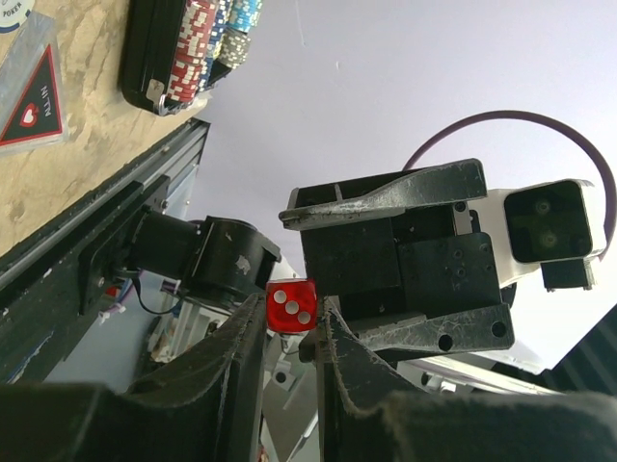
[request] Tell me how far into the scene the triangle token @ (29, 91) sits, measured from the camera. A rough figure will do. Say it as you would aloud.
[reply] nineteen centimetres
[request] Estimate the camera's range to point (252, 79). A rough figure will do. Say it as you would aloud.
[reply] sixty-five centimetres
[request] Tell me: point (616, 176) or point (22, 207), which is nearer the camera?
[reply] point (22, 207)
[request] Which of point (571, 300) and point (422, 62) is at the greater distance from the camera?
[reply] point (571, 300)
